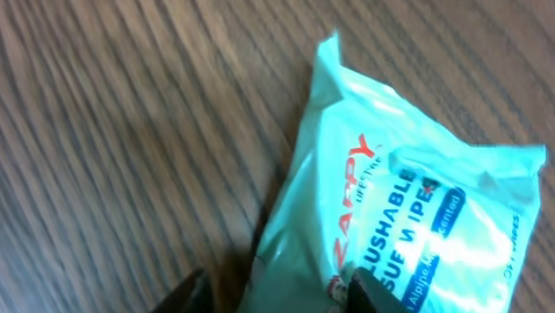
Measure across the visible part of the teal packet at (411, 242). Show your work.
True size ~ 6.2 cm
Edges: (278, 198), (517, 278)
Size in the image = sqrt((517 - 278)**2 + (278 - 198)**2) = 252 px
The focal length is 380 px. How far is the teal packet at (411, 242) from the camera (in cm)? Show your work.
Distance = focal length * true size / size in the image = 380 * 6.2 / 252 = 9.3 cm
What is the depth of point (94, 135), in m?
0.105
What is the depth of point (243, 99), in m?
0.113
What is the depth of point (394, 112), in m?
0.102
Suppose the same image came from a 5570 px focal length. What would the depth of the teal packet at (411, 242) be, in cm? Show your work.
Distance = focal length * true size / size in the image = 5570 * 6.2 / 252 = 137.0 cm
